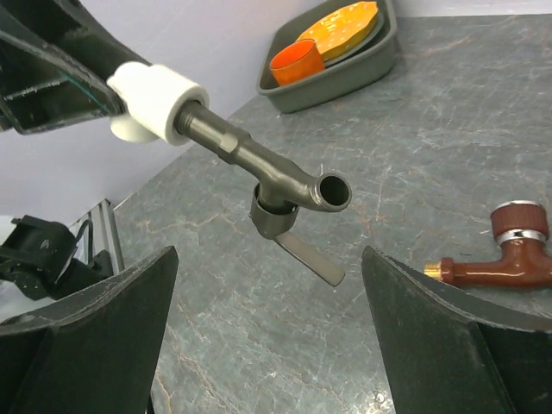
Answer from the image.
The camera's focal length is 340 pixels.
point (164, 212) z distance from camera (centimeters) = 60.1
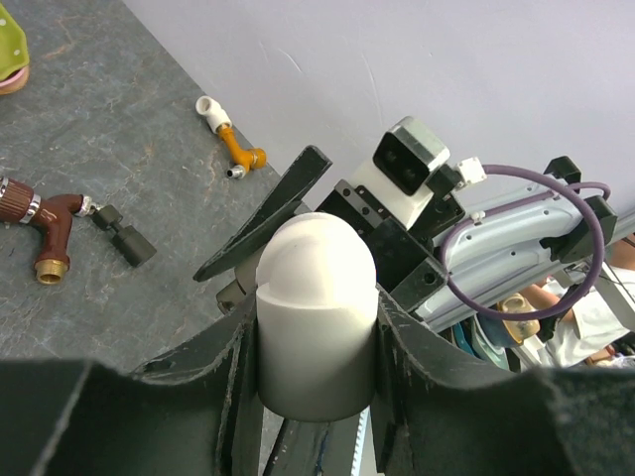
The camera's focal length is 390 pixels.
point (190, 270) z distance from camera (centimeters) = 48.9
